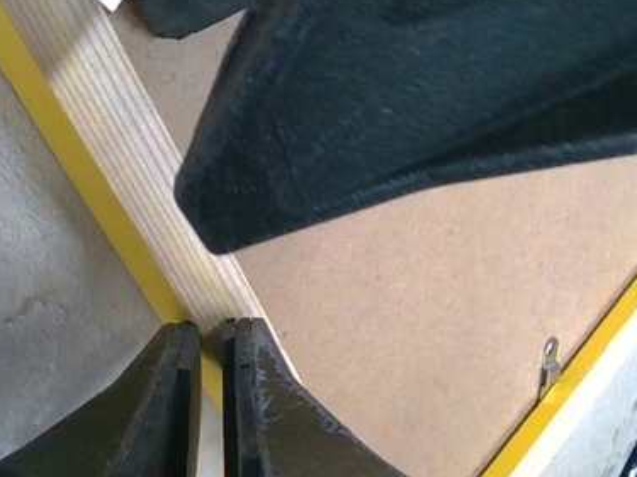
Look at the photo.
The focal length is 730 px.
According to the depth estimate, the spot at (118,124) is thirteen centimetres from the camera.
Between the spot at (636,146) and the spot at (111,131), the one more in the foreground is the spot at (636,146).
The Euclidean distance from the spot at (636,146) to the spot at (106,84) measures eight centimetres.
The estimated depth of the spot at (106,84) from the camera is twelve centimetres.
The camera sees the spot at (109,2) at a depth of thirteen centimetres.
